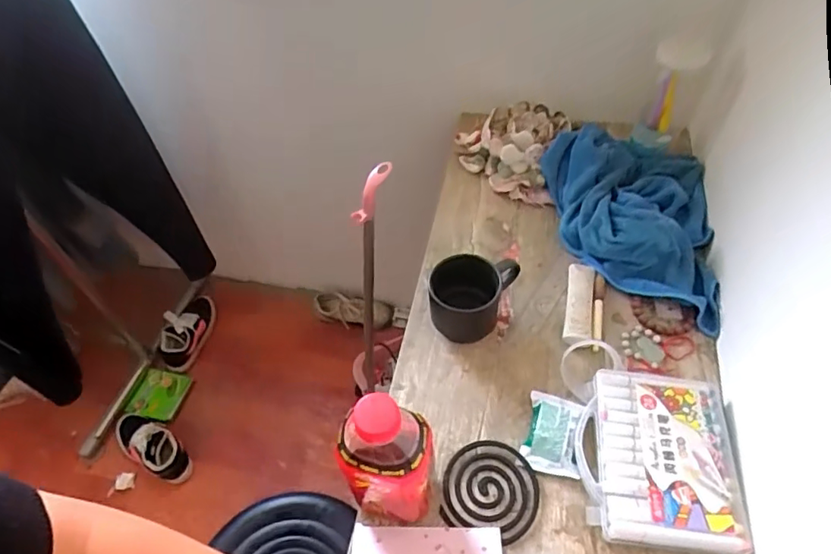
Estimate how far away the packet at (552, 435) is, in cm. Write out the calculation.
Endpoints: (563, 398), (547, 474)
Real span ≈ 9.1 cm
Span in pixels = √((563 − 547)² + (474 − 398)²) = 78 px
Focal length ≈ 550 px
Depth = focal length × real span / span in pixels = 550 × 9.1 / 78 = 64.2 cm
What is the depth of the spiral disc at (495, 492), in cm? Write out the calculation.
Endpoints: (503, 442), (503, 546)
Real span ≈ 11.8 cm
Span in pixels = 546 − 442 = 104 px
Depth = focal length × real span / span in pixels = 550 × 11.8 / 104 = 62.4 cm
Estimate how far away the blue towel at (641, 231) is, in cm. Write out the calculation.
Endpoints: (559, 134), (715, 338)
Real span ≈ 37.5 cm
Span in pixels = √((715 − 559)² + (338 − 134)²) = 257 px
Depth = focal length × real span / span in pixels = 550 × 37.5 / 257 = 80.3 cm
